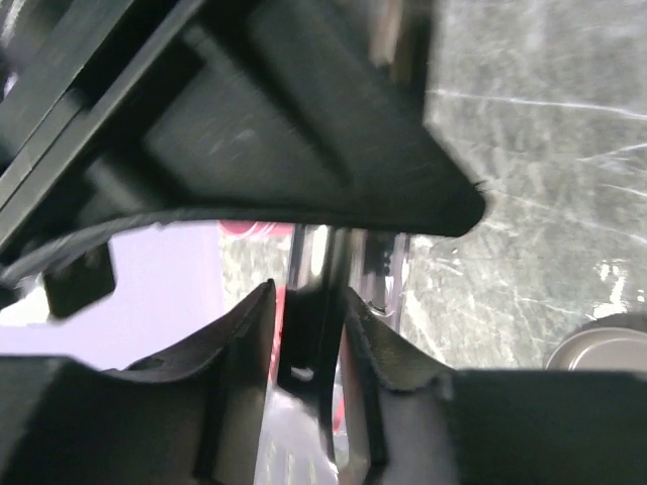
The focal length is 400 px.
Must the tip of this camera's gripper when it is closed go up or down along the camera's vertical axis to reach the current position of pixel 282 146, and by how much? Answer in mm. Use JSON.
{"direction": "up", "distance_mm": 41}

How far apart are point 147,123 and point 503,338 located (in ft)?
1.136

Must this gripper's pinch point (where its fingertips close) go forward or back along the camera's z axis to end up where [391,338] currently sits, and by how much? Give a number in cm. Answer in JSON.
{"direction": "back", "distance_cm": 5.7}

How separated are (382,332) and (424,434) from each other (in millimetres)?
62

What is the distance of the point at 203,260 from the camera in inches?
27.12

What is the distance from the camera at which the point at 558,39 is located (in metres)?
0.302

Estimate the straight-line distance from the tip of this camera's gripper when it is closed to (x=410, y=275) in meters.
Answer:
0.284

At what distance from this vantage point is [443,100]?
37.5cm

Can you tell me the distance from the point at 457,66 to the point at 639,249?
213 millimetres

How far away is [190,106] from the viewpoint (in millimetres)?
93

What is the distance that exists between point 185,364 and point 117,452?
3.2 cm

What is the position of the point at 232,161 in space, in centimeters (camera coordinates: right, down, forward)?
(-2.2, -2.1, 9.7)

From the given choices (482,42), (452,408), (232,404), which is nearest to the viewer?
(452,408)

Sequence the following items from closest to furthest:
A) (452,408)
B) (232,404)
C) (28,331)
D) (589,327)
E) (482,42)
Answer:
(452,408) < (232,404) < (589,327) < (482,42) < (28,331)

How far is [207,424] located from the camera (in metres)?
0.062

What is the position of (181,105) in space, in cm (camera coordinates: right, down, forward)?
(-3.3, -3.3, 9.3)

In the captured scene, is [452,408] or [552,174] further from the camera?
[552,174]

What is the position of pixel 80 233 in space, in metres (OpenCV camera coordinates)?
(-0.059, -0.003, 0.095)

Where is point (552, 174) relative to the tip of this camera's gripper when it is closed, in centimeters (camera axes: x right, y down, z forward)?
(18.9, -7.4, 16.2)

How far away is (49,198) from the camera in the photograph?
0.091 metres

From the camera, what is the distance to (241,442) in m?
0.086

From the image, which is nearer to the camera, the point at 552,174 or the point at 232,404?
the point at 232,404

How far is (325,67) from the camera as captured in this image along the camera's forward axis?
9.0 centimetres

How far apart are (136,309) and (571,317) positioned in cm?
57.7

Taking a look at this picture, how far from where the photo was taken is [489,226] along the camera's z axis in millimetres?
352

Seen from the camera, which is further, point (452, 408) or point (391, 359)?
point (391, 359)

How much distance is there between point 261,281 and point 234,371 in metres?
0.543
